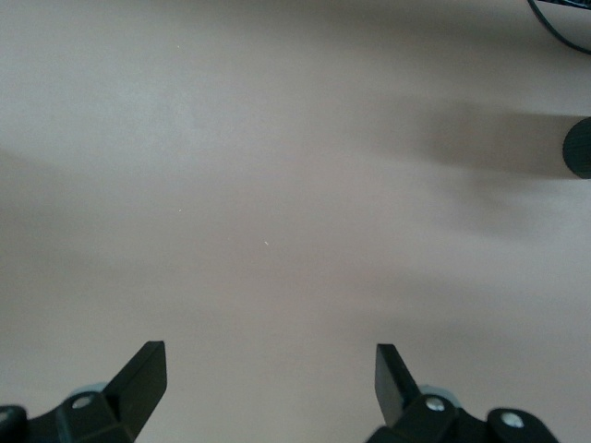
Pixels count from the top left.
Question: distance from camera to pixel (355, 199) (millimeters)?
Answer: ~572 mm.

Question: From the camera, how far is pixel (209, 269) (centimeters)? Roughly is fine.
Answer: ~59 cm.

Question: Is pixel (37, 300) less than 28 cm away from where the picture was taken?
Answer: No.

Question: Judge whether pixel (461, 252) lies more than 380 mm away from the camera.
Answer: Yes.

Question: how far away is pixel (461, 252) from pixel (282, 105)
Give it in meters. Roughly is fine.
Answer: ~0.37 m.

